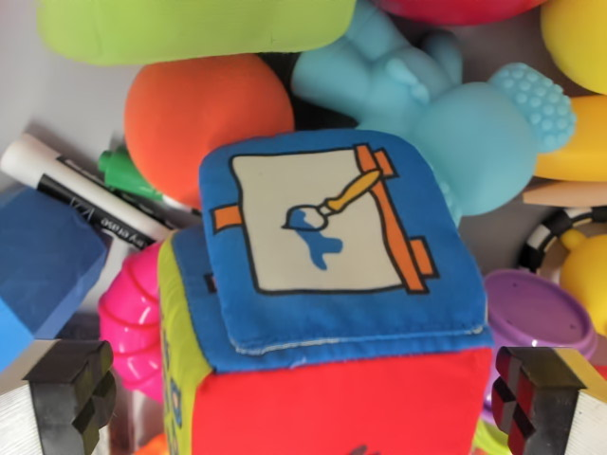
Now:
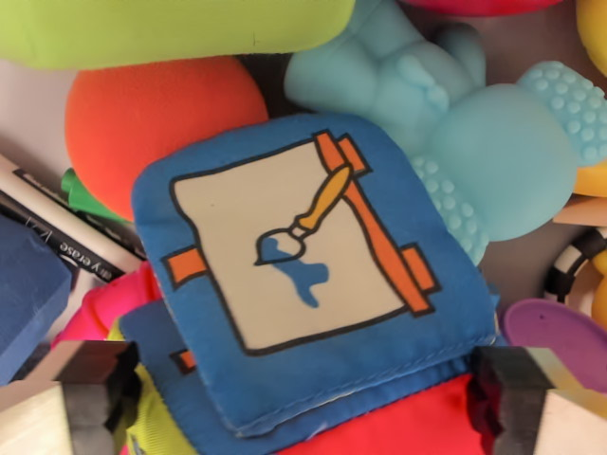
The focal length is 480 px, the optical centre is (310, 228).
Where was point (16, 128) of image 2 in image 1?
[60, 121]
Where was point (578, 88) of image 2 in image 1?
[539, 86]
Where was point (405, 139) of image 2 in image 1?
[393, 128]
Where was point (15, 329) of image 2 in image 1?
[63, 291]
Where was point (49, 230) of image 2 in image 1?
[91, 208]
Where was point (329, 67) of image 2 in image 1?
[330, 68]
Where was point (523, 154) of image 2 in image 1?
[490, 139]
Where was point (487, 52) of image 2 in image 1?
[466, 55]
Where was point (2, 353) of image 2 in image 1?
[53, 310]
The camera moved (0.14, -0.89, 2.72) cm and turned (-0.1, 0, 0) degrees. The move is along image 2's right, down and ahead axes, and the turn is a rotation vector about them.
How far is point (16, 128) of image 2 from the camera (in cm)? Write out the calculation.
Same point in image 1: (60, 121)
Lens distortion: small
Corrected for the turn = (60, 121) rotated by (0.1, 0, 0) degrees = (60, 120)
Shift in x = 60 - 16 = 44 px
Pixels from centre = 60 - 310 = -250 px
Depth = (focal length · move right - pixels from centre · move ahead) / shift = (480 · 0.14 - (-250) · 2.72) / 44 = (67.2 - (-680)) / 44 = 747.2 / 44 = 17.0 cm
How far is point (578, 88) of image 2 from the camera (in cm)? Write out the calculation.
Same point in image 1: (539, 86)
Lens distortion: small
Corrected for the turn = (539, 86) rotated by (0.1, 0, 0) degrees = (539, 85)
Shift in x = 539 - 578 = -39 px
Pixels from centre = 539 - 310 = 229 px
Depth = (focal length · move right - pixels from centre · move ahead) / shift = (480 · 0.14 - 229 · 2.72) / (-39) = (67.2 - 622.88) / (-39) = -555.68 / (-39) = 14.2 cm
